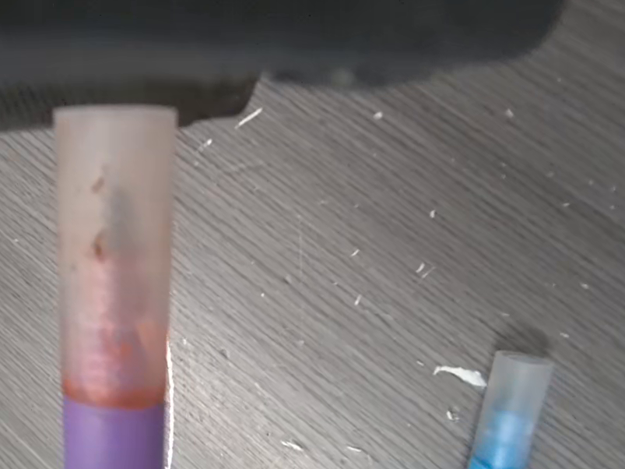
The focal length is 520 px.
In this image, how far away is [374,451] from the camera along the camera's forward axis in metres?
0.21

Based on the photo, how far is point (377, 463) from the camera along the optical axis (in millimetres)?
211

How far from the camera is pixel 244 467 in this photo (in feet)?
0.70

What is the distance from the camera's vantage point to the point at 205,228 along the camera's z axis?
208mm

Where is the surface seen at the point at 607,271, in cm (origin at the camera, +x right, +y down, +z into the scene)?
(8.4, 1.3, 20.5)

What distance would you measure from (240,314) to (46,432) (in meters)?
0.11

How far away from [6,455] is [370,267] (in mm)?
185

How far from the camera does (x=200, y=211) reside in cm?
20.7

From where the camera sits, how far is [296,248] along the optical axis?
20.7 cm

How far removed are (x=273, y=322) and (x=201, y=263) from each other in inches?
1.38

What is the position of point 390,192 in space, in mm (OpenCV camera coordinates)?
(23, -12, 205)

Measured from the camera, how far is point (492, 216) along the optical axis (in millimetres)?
205

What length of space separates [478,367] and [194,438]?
0.11 m

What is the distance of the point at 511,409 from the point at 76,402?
0.577 feet

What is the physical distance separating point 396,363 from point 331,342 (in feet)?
0.08

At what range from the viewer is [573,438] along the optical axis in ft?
0.68

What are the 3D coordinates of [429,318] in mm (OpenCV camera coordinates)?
(37, 29, 207)

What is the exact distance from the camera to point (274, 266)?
208 mm
